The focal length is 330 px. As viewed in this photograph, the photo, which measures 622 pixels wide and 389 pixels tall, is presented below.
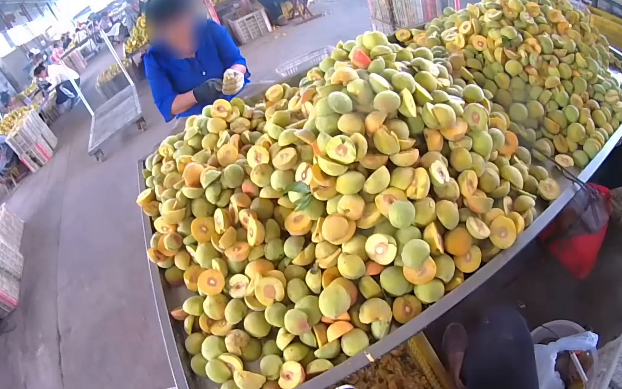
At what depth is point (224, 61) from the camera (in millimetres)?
1324

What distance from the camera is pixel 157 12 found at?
101.6 centimetres

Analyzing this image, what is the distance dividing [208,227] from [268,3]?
3.024 m

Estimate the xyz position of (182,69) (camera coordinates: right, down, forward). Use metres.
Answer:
(-0.545, -0.557, 1.273)

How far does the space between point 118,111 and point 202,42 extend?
1738mm

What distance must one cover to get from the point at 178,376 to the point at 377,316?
0.422 m

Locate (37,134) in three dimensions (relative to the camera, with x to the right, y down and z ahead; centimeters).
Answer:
(-279.4, -71.4, 246.5)

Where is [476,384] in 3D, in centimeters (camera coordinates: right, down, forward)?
(28.7, 30.8, 42.8)

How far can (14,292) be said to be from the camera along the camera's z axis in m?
1.421

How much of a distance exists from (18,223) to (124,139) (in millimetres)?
1260

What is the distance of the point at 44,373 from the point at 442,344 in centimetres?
181.4

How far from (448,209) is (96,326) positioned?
156.2cm

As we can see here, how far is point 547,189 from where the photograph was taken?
0.666 metres

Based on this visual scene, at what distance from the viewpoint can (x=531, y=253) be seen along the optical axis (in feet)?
2.955

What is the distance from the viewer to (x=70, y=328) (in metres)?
1.213

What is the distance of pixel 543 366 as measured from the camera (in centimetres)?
50.1

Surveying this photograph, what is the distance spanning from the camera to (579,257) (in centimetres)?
91.9

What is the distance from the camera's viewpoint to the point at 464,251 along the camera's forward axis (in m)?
0.588
